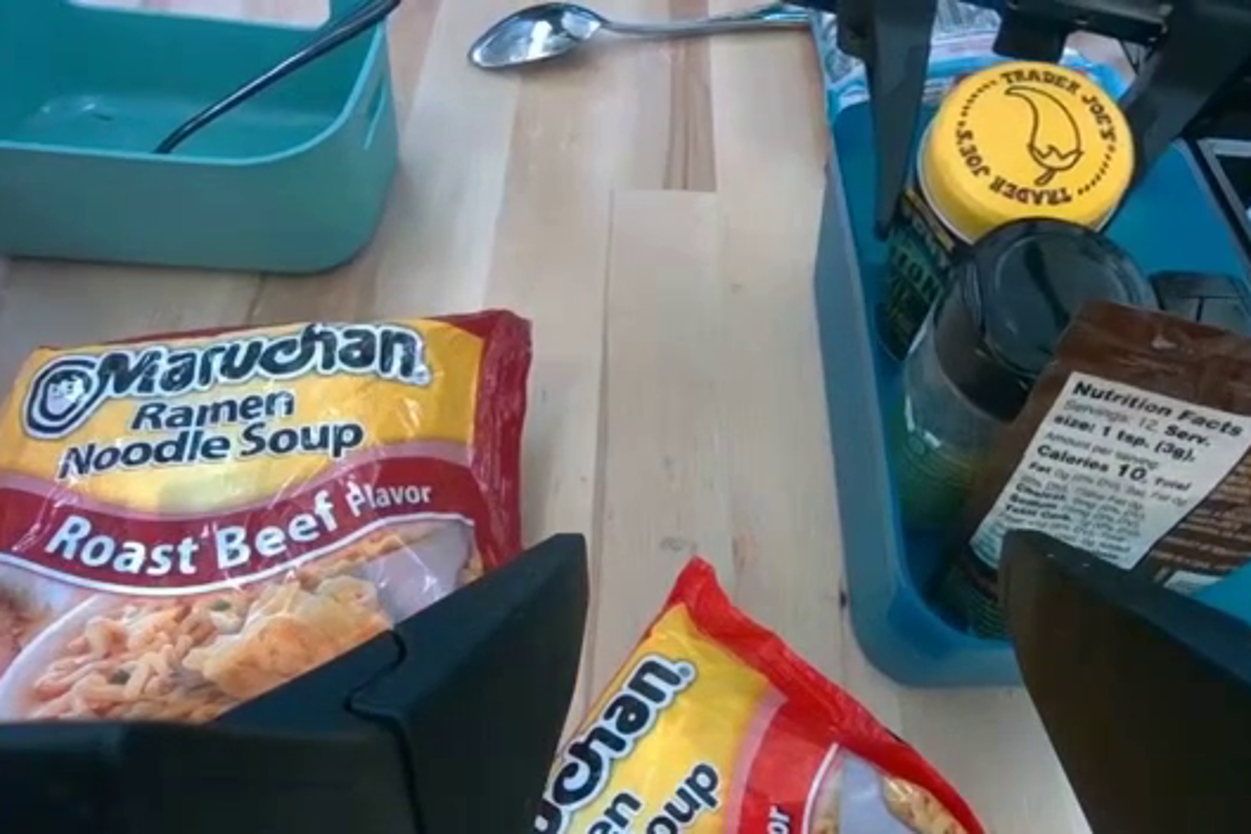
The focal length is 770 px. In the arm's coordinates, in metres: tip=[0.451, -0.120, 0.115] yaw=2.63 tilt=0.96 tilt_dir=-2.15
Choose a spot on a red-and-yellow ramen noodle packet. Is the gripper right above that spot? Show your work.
Red-and-yellow ramen noodle packet: at (733, 764)
Where the gripper would land: (746, 724)
Gap right in the image: about -0.004 m
Gap up in the image: about -0.009 m
Image right, in the arm's axes = (cos(yaw), sin(yaw)) = (cos(2.63), sin(2.63)) = (-0.872, 0.490)
Image up, in the arm's axes = (-sin(yaw), cos(yaw)) = (-0.490, -0.872)
Move = gap right * image right + gap up * image up = -0.004 * (-0.872, 0.490) + (-0.009) * (-0.490, -0.872) = (0.008, 0.006) m
Goal = tip + move = (0.451, -0.120) + (0.008, 0.006) = (0.459, -0.114) m
Length of the move = sqrt(0.008^2 + 0.006^2) = 0.010 m
Lined up (within 0.02 m)? 0.010 < 0.02, so yes
